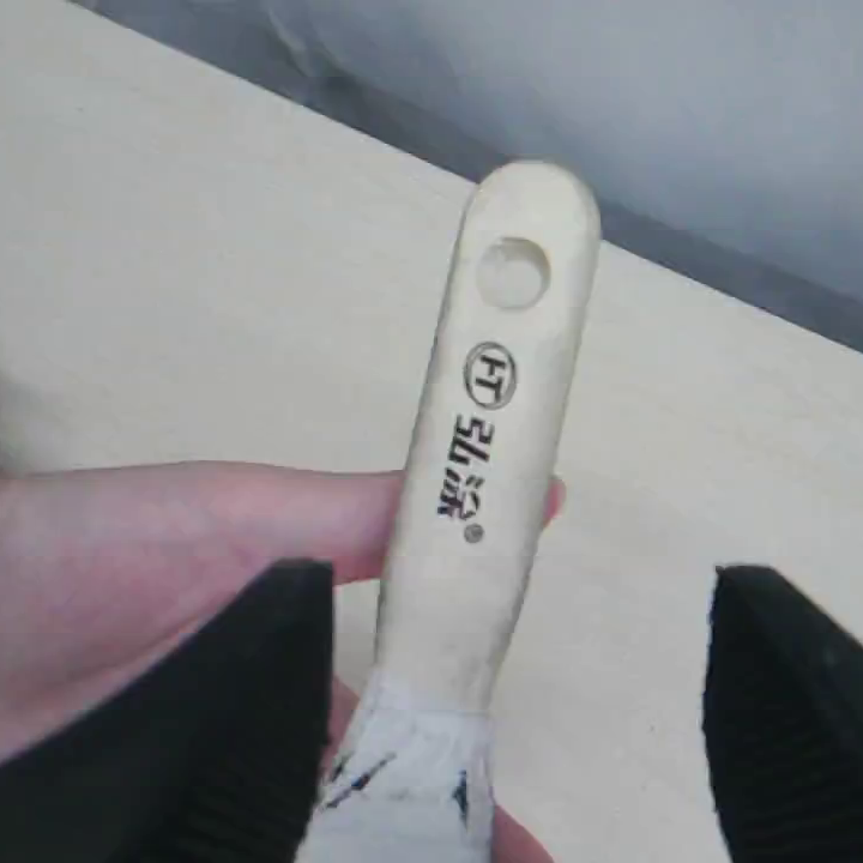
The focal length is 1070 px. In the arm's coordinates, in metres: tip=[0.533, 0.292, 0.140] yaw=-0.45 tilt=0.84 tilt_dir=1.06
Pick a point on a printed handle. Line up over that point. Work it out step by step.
Printed handle: at (518, 339)
Spot straight below the gripper: (452, 809)
Offset right in the image ≈ -0.002 m
Offset up in the image ≈ 0.036 m
Image right, in the arm's axes = (cos(yaw), sin(yaw)) = (cos(-0.45), sin(-0.45)) = (0.900, -0.435)
Image up, in the arm's axes = (-sin(yaw), cos(yaw)) = (0.435, 0.900)
Move = offset right × image right + offset up × image up = -0.002 × (0.900, -0.435) + 0.036 × (0.435, 0.900) = (0.014, 0.033) m
New position = tip + move = (0.533, 0.292) + (0.014, 0.033) = (0.547, 0.325) m
Length of the move = √(0.014² + 0.033²) = 0.036 m
Lined up to begin with (within 0.02 m)? 0.036 ≥ 0.02, so no
